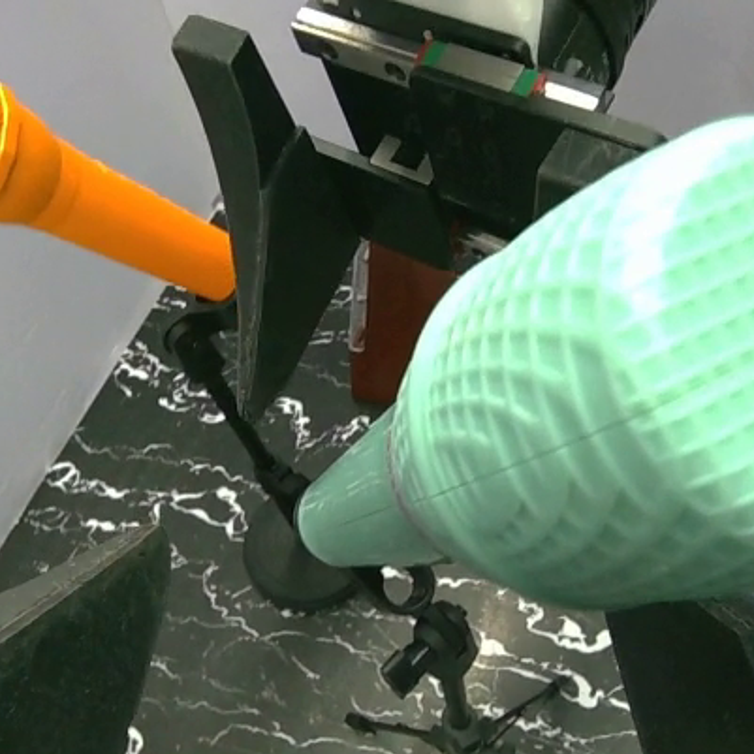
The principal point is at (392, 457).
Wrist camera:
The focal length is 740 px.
To reach the mint-green microphone, what x, y, z offset in mm should be added to the fingertip position? Axes are the camera's: x right, y down, z forward. (25, -23, -96)
